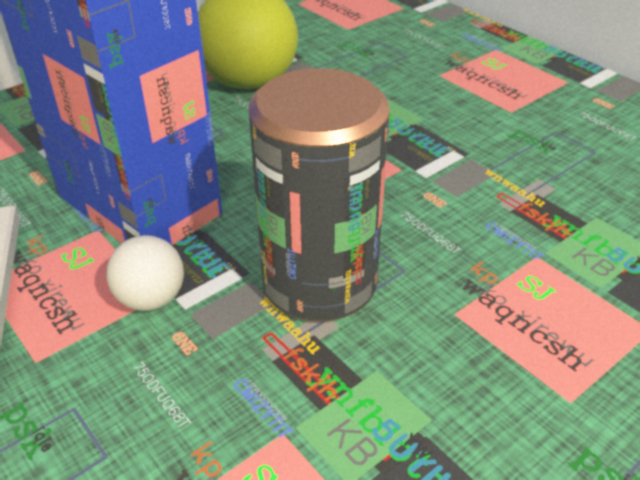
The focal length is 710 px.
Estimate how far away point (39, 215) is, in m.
0.46
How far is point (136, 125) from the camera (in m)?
0.37
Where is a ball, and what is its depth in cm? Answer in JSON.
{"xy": [145, 273], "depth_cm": 36.7}
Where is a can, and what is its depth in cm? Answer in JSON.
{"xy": [319, 190], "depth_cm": 32.3}
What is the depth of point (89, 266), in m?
0.42
